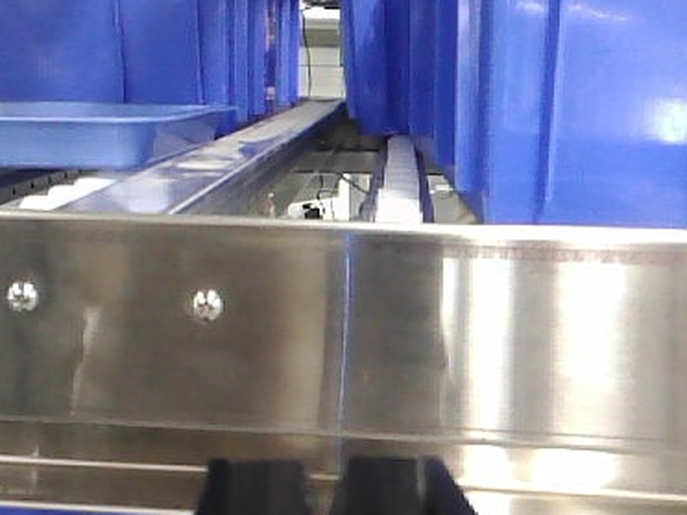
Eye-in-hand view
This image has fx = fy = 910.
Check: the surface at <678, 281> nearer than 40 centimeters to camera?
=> yep
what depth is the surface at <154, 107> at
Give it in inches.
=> approximately 27.1 inches
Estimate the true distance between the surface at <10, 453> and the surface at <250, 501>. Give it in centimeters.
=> approximately 21.1 centimeters
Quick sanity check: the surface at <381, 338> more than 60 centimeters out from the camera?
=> nope
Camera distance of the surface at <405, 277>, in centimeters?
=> approximately 26.5 centimeters
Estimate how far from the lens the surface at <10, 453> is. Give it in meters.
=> approximately 0.285 meters
